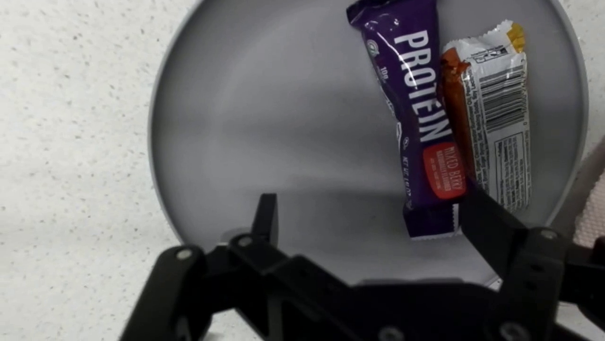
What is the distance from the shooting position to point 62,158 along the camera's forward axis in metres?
0.227

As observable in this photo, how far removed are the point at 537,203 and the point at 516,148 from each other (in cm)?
4.9

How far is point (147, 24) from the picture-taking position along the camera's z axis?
7.83 inches

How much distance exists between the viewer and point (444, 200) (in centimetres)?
19.9

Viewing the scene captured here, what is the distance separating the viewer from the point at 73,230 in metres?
0.248

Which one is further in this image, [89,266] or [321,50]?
[89,266]

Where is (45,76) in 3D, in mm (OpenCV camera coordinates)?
(-155, -56, 207)

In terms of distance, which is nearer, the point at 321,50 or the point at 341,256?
the point at 321,50

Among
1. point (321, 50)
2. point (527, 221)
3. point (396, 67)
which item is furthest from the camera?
point (527, 221)

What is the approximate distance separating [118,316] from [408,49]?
0.289 m

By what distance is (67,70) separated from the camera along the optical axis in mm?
207

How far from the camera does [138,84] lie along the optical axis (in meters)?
0.211

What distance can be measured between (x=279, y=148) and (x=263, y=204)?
0.288 feet

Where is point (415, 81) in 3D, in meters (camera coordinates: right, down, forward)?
(0.058, -0.047, 0.183)

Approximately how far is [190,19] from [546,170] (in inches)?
9.56

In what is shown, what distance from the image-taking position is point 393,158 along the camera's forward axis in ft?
0.752

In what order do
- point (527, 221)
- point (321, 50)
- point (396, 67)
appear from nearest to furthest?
point (396, 67), point (321, 50), point (527, 221)

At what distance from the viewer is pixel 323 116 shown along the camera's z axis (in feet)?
0.717

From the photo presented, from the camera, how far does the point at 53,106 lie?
0.703ft

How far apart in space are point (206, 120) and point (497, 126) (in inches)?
7.01

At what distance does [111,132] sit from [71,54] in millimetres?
50

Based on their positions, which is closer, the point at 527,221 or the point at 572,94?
the point at 572,94

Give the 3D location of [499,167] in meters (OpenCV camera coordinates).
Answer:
(0.126, -0.002, 0.224)
